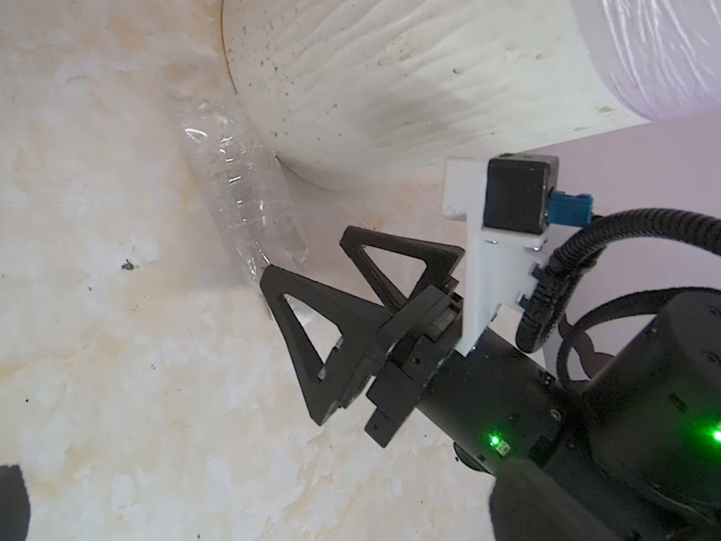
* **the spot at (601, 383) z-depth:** 0.243 m
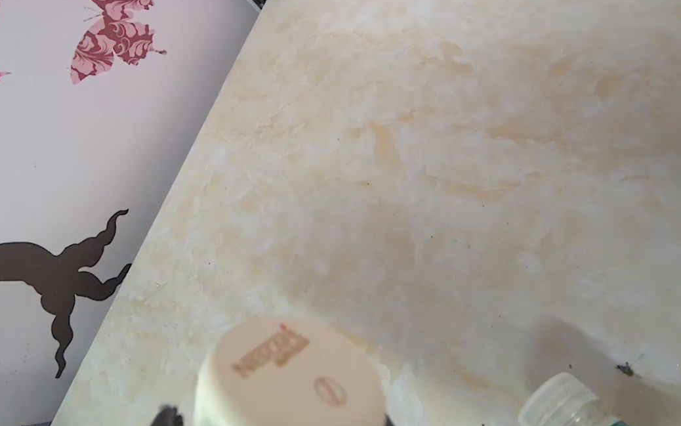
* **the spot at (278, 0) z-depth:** 0.635 m
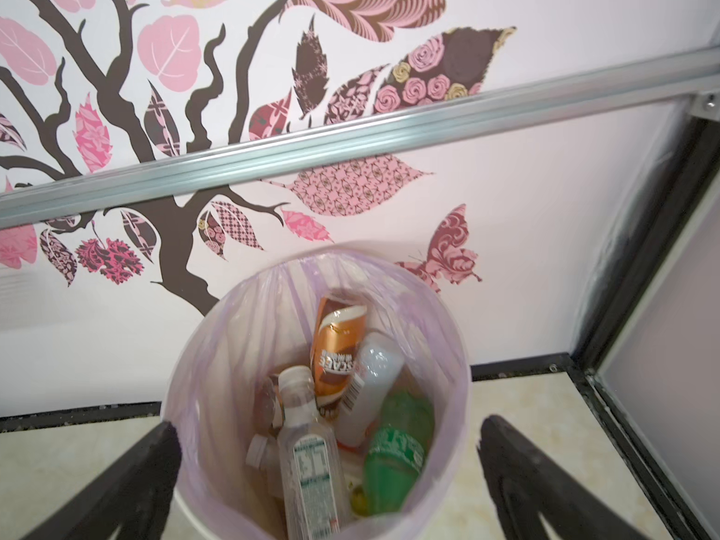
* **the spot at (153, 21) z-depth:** 0.252 m
